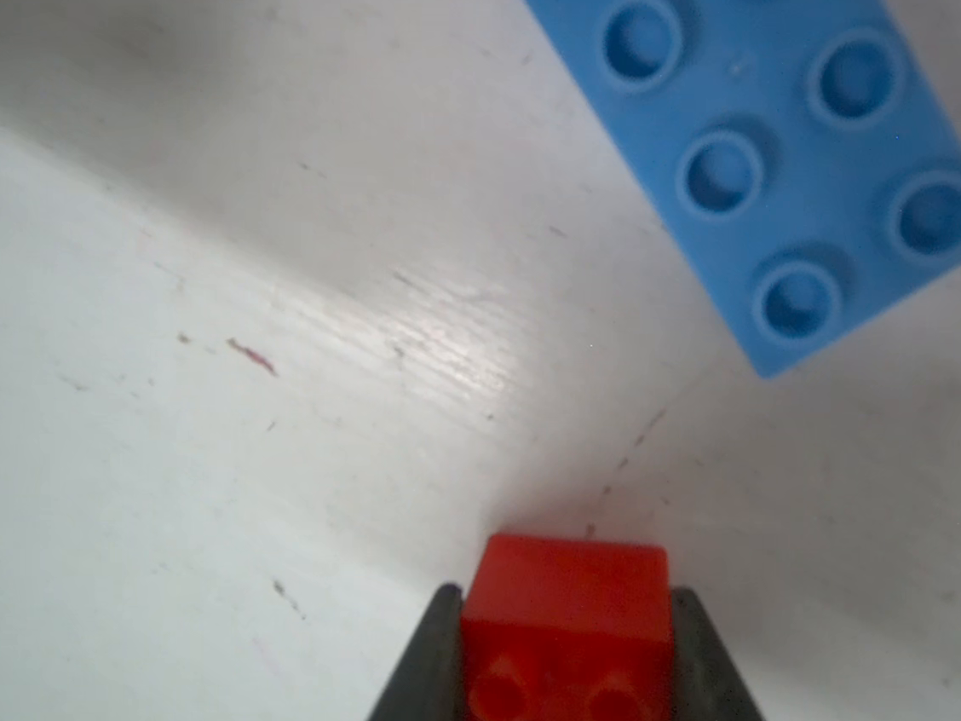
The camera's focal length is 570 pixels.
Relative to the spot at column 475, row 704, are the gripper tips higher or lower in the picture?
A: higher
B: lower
A

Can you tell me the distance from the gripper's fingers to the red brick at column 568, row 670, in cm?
1.3 cm

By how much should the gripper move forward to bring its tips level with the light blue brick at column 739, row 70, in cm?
0.8 cm

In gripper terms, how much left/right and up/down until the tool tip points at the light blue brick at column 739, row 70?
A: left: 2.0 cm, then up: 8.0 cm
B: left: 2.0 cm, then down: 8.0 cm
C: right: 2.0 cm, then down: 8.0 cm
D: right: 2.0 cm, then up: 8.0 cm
D

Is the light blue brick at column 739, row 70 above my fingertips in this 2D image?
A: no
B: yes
B

